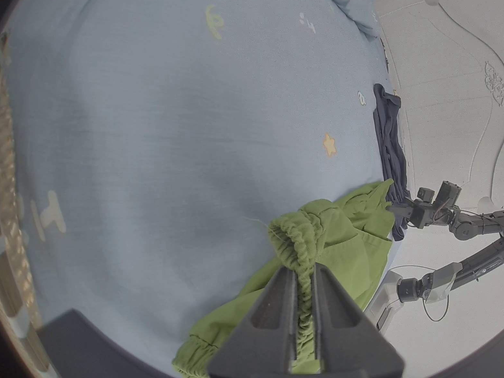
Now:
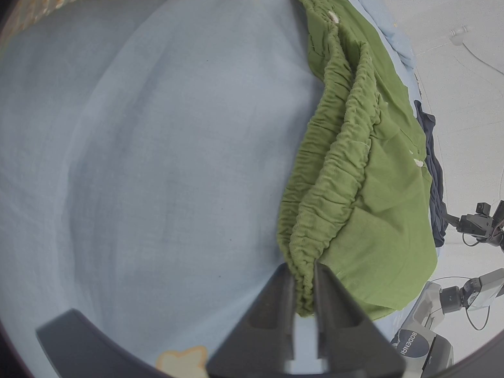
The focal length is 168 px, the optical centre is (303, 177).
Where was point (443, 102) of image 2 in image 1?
[412, 71]
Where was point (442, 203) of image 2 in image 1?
[405, 192]
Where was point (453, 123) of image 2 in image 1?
[423, 96]
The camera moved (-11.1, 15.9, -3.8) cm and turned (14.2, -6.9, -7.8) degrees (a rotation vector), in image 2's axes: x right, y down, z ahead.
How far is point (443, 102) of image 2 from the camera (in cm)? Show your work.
Match in image 1: (412, 71)
Lens distortion: too large to triangulate
Depth ≈ 79.0 cm
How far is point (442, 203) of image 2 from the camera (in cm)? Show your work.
Match in image 1: (405, 192)
Lens distortion: too large to triangulate
Depth ≈ 57.5 cm
